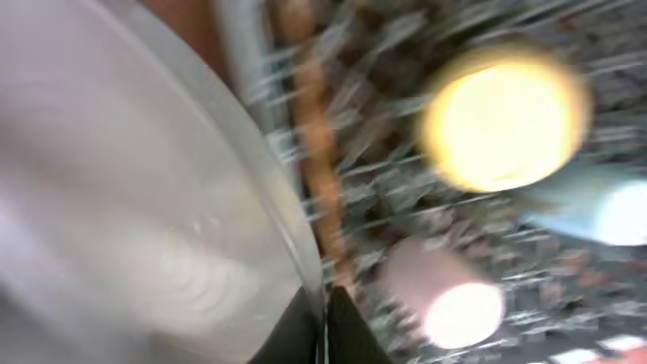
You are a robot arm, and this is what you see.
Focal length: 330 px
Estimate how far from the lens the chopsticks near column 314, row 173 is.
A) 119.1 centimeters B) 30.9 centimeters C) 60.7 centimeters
B
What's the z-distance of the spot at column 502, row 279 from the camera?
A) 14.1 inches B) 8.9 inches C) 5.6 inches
A
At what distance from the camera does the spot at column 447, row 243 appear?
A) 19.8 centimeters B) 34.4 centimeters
B
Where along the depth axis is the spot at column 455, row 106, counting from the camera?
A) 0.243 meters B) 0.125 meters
A
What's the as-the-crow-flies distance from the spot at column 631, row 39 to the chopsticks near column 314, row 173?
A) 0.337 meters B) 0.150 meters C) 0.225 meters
A
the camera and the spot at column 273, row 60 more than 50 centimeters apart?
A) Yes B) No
B
